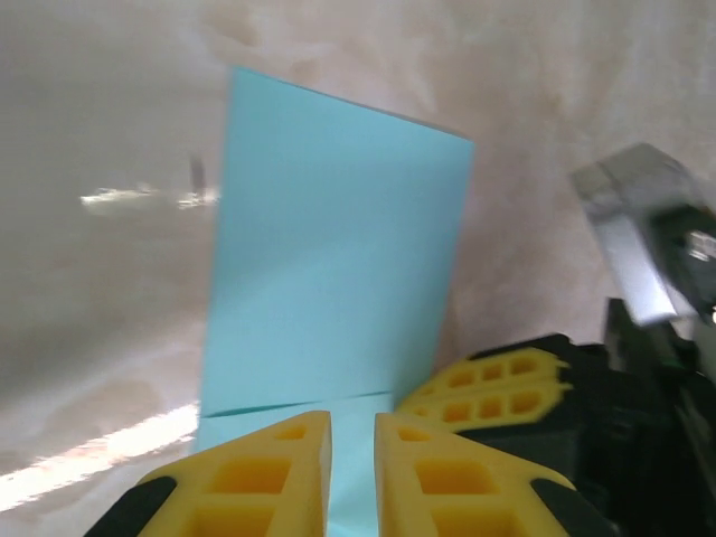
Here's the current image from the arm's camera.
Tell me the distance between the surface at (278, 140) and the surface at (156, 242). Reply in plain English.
0.043 meters or so.
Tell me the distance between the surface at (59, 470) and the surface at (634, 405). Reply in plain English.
0.146 meters or so.
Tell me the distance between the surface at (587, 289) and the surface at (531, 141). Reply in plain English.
0.108 meters or so.
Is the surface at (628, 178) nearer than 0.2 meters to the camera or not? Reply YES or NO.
YES
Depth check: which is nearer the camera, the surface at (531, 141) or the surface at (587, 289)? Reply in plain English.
The nearer one is the surface at (531, 141).
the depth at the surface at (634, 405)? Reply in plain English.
I'd estimate 0.116 meters.
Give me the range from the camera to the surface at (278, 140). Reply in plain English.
I'd say 0.122 meters.
